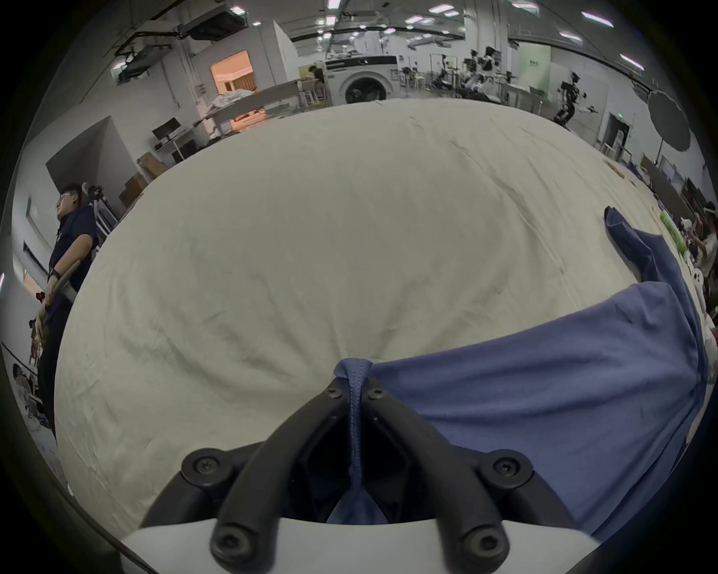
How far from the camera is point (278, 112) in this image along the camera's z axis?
14.140 feet
